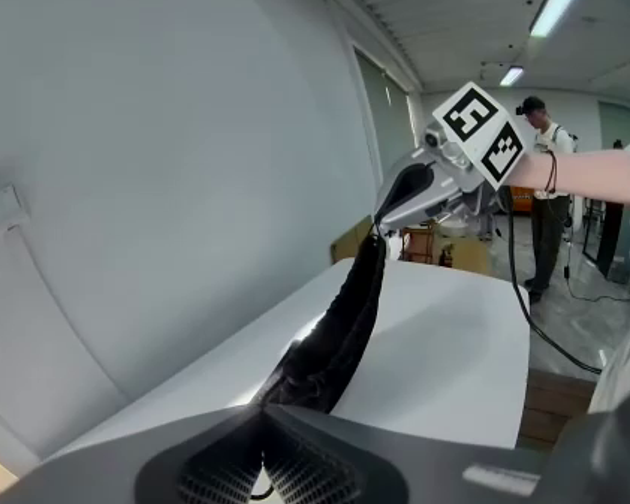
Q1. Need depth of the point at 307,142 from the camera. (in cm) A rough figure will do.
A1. About 101 cm.

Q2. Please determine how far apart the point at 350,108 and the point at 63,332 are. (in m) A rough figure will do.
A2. About 1.77 m.

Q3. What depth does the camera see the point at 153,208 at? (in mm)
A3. About 466 mm.

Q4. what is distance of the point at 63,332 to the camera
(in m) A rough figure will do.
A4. About 0.27 m.

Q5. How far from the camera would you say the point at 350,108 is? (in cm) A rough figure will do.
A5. About 142 cm.

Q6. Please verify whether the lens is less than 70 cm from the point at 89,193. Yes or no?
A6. Yes.

